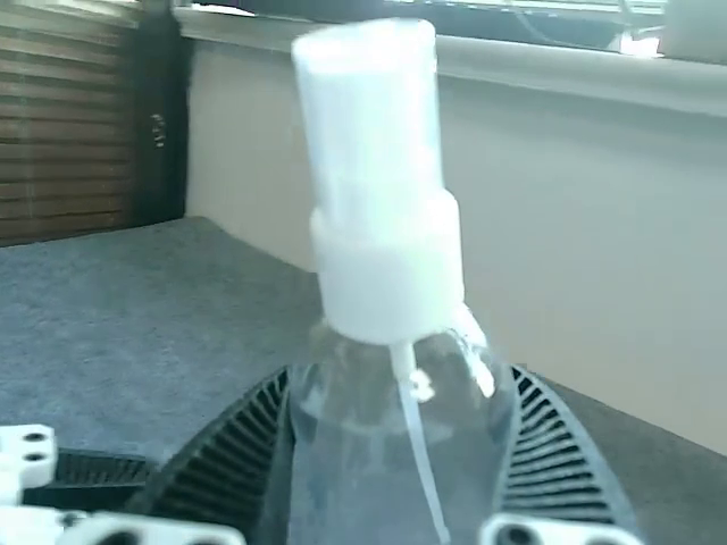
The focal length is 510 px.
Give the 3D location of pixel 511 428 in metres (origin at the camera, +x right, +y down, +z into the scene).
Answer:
(0.025, 0.029, 0.096)

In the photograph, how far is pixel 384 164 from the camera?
0.075 metres

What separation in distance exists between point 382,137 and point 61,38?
2.244 feet

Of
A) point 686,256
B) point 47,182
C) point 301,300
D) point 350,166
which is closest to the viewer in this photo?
point 350,166

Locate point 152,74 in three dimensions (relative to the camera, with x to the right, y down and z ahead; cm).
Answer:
(-28.5, -25.3, 65.5)

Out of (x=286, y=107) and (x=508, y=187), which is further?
(x=286, y=107)

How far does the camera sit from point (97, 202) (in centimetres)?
66.7

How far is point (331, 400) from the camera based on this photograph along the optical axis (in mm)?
95

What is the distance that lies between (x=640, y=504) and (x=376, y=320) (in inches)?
13.07

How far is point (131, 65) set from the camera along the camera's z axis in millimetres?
640

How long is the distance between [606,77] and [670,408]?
25.5 cm

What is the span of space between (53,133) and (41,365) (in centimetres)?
35.9

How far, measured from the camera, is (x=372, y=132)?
0.239ft

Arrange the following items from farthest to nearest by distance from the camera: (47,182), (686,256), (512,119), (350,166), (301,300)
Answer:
(47,182) → (301,300) → (512,119) → (686,256) → (350,166)

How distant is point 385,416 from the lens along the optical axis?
0.090 m

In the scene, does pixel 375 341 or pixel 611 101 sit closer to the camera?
pixel 375 341

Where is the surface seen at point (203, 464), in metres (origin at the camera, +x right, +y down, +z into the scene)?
(-0.028, 0.031, 0.082)

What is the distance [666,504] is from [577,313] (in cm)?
15.1

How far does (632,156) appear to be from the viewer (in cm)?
37.8

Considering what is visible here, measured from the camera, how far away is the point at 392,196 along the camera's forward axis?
0.251ft

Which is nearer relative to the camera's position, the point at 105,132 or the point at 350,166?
the point at 350,166

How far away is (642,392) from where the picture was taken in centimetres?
40.9

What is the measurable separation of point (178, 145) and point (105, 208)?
0.126 metres
